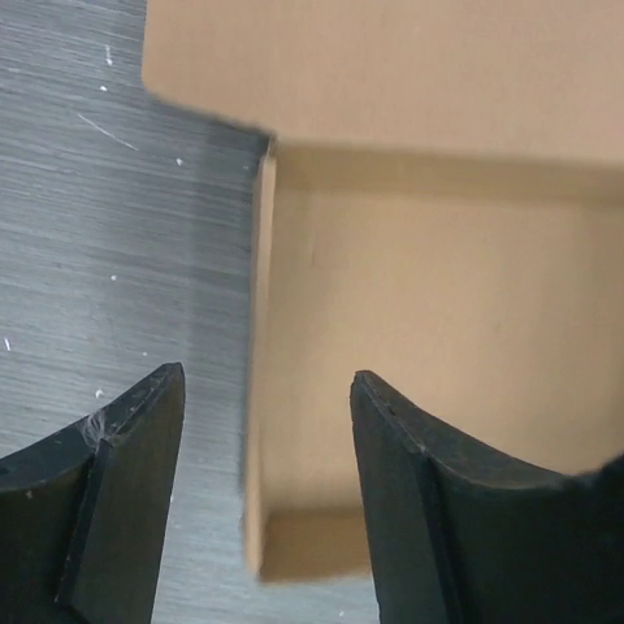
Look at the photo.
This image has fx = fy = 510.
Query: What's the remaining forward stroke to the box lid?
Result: approx. 6 inches
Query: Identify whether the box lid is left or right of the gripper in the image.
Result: right
